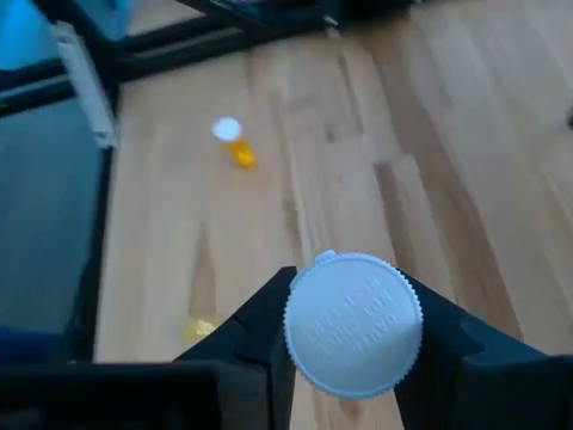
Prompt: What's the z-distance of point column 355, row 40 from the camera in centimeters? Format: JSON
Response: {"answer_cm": 49.9}

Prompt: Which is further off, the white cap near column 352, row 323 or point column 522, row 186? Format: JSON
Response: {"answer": "point column 522, row 186"}

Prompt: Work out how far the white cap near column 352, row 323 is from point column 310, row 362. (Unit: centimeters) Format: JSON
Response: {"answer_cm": 1.0}

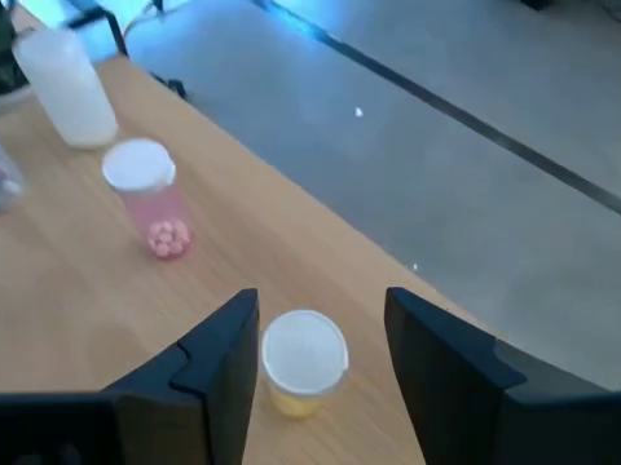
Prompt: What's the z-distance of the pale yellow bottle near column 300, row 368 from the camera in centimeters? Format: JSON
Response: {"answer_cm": 12.3}

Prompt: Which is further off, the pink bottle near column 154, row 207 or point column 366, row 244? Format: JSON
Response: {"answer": "point column 366, row 244"}

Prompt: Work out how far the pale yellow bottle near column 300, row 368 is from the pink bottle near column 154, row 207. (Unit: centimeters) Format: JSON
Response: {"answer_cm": 9.7}

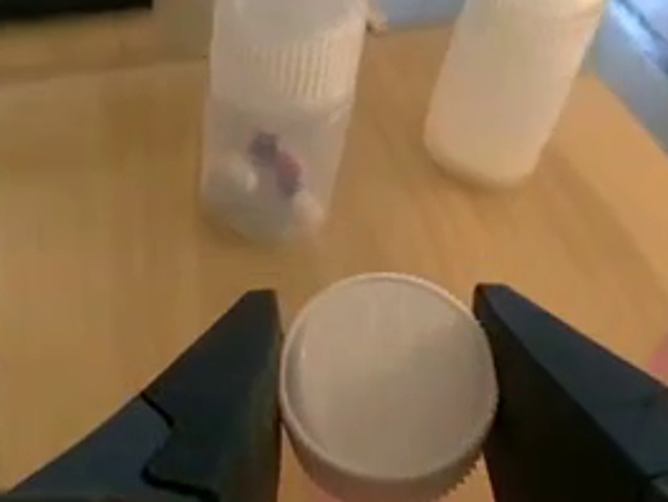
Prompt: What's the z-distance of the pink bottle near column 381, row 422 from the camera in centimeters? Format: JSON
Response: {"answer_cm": 9.1}

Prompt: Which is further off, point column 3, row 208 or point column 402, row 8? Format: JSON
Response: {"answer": "point column 402, row 8"}

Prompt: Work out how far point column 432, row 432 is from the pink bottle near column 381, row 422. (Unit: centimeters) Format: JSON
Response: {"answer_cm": 0.6}

